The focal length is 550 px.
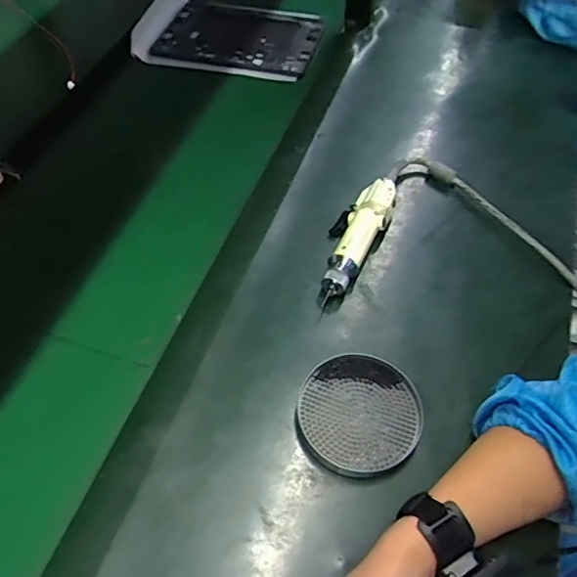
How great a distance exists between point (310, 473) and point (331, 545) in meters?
0.060

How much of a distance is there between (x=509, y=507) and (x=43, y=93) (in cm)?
105.1

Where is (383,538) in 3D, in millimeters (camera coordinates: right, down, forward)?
(73, 191, 418)

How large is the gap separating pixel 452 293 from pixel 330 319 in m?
0.143

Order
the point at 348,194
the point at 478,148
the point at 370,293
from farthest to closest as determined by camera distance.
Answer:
the point at 478,148 → the point at 348,194 → the point at 370,293

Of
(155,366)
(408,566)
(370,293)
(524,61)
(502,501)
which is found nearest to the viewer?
(408,566)

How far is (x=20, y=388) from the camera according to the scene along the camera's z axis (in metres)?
0.524

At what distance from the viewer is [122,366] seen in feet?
1.763

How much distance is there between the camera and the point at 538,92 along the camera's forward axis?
42.99 inches

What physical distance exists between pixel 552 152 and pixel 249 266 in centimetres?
48.0

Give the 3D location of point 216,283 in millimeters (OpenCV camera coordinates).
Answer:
(-79, -6, 605)

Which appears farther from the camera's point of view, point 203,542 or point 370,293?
point 370,293

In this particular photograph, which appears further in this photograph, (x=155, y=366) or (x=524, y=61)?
(x=524, y=61)

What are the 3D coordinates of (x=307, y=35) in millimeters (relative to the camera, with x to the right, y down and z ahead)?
(31, -409, 885)

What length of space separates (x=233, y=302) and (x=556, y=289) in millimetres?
360

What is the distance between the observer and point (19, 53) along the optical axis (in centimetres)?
102.5

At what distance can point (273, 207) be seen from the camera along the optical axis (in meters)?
0.664

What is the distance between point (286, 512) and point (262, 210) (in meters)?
0.355

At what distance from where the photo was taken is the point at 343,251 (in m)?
0.595

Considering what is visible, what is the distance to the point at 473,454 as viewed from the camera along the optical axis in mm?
469

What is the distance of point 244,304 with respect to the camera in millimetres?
583

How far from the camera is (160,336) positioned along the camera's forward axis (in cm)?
56.3
